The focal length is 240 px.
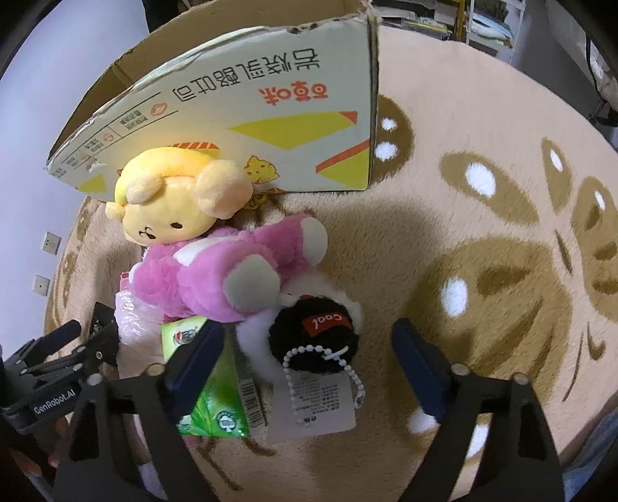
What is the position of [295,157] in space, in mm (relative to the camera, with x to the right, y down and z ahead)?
(-7, -51, 115)

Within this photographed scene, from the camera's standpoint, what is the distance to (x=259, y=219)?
0.524 feet

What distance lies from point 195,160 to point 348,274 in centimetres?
10.0

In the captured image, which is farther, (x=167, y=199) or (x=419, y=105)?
(x=419, y=105)

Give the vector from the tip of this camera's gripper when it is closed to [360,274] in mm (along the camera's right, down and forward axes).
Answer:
(29, -26, 5)

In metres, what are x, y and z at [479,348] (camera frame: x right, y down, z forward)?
(0.102, 0.055, 0.108)

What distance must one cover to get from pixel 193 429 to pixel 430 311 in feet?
0.503

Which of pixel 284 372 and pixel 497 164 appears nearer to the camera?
pixel 284 372

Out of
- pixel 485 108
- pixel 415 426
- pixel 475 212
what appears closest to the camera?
pixel 415 426

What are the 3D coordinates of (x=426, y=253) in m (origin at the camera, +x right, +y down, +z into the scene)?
(0.070, -0.002, 0.129)

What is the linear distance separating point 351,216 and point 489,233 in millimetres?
95

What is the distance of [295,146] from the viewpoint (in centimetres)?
10.7

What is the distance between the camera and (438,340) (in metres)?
0.115

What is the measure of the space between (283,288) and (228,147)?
0.244ft

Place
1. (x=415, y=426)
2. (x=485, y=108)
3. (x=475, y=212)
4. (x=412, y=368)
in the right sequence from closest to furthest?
1. (x=412, y=368)
2. (x=415, y=426)
3. (x=475, y=212)
4. (x=485, y=108)

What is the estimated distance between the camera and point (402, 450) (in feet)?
0.328

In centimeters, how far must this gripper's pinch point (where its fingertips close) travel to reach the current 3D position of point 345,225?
6.1

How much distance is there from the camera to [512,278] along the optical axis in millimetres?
112

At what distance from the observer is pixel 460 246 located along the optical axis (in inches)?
4.92

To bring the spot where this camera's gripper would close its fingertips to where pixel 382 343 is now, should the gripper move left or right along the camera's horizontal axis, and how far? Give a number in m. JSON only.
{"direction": "right", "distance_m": 0.040}

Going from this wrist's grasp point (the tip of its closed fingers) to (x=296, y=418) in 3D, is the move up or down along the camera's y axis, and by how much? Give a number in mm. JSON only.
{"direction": "down", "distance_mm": 33}

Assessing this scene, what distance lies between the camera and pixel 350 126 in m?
0.090

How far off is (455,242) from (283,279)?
0.344ft

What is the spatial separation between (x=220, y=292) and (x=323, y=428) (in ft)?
0.222

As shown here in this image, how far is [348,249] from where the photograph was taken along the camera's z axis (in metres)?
0.139

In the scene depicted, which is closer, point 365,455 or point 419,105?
point 365,455

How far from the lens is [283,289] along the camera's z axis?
0.349 ft
